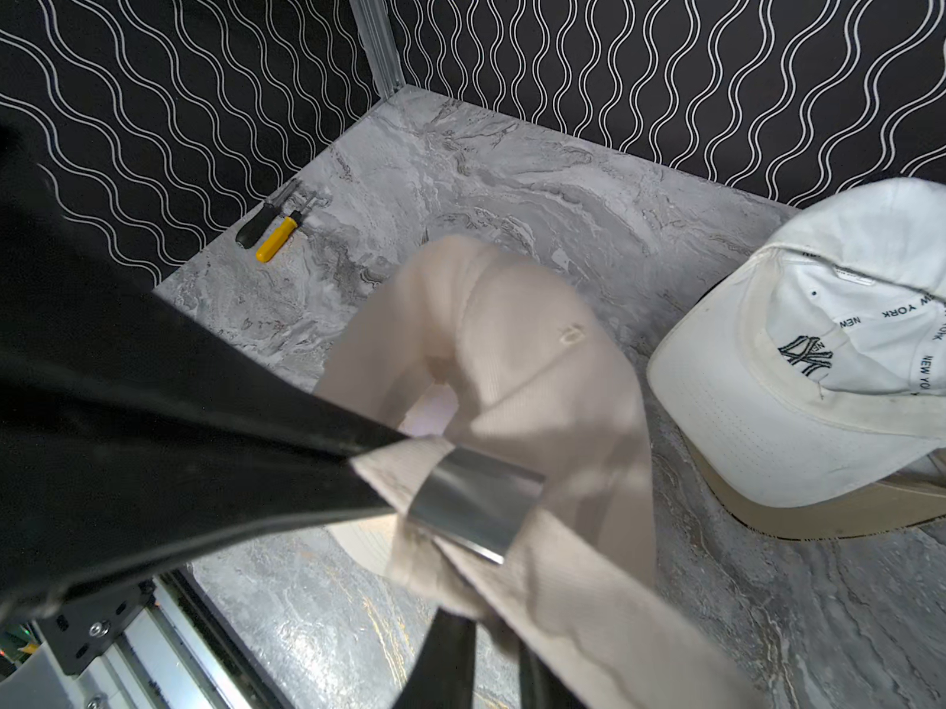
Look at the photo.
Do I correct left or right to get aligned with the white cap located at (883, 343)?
right
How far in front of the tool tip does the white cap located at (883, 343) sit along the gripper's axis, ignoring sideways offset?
about 0.213 m
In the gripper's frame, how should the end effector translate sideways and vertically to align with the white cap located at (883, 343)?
right by 0.291 m, down by 0.046 m
